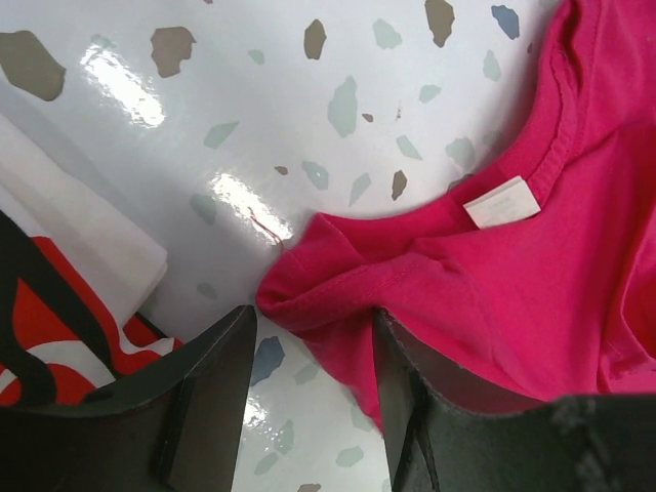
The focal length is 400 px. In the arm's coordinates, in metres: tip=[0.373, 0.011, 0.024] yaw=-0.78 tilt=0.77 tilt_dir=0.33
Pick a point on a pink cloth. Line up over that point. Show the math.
Pink cloth: pixel (538, 302)
Spot straight below the gripper: (310, 313)
Error right in the picture ≈ 0.127 m
Error up in the picture ≈ -0.012 m (as if seen from straight overhead; perspective puts the point's pixel above the landing spot)
Picture right, in the arm's axes = (cos(yaw), sin(yaw)) = (cos(-0.78), sin(-0.78)) = (0.711, -0.703)
Picture up, in the arm's axes = (-sin(yaw), cos(yaw)) = (0.703, 0.711)
Move = error right × picture right + error up × picture up = 0.127 × (0.711, -0.703) + (-0.012) × (0.703, 0.711) = (0.082, -0.098) m
Target = tip + move = (0.373, 0.011) + (0.082, -0.098) = (0.455, -0.087) m
Length of the move = √(0.082² + (-0.098)²) = 0.128 m
Lined up to begin with (within 0.02 m)? 0.128 ≥ 0.02, so no
